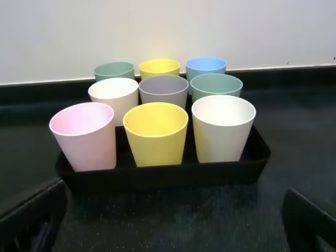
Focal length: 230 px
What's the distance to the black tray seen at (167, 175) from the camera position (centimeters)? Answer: About 27.1 centimetres from the camera.
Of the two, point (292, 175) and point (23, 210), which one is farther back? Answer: Looks like point (292, 175).
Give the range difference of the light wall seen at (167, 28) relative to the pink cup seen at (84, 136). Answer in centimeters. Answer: It's 19.6 centimetres deeper.
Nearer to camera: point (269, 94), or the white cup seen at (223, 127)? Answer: It's the white cup seen at (223, 127).
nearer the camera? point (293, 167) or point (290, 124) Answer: Should be point (293, 167).
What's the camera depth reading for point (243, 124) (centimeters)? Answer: 24.8 centimetres from the camera.
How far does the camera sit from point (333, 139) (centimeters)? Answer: I'd say 36.2 centimetres.
